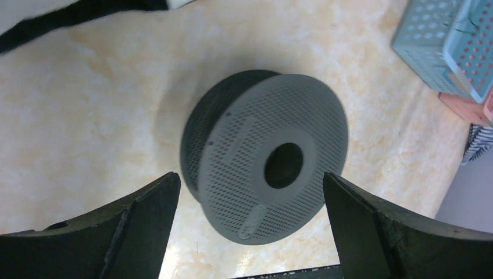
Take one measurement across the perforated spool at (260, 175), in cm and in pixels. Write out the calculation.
Actual size ~ 19.2 cm
Opposite edges: (227, 238), (314, 79)
Apparent size = sqrt((314 - 227)**2 + (238 - 79)**2) = 181 px
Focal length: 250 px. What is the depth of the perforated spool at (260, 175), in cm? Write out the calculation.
Distance from the camera = focal length * actual size / apparent size = 250 * 19.2 / 181 = 26.5 cm
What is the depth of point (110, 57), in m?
0.223
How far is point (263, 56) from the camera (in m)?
0.299
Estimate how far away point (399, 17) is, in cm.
39.6
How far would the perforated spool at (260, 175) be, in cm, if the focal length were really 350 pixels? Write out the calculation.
Distance from the camera = focal length * actual size / apparent size = 350 * 19.2 / 181 = 37.1 cm
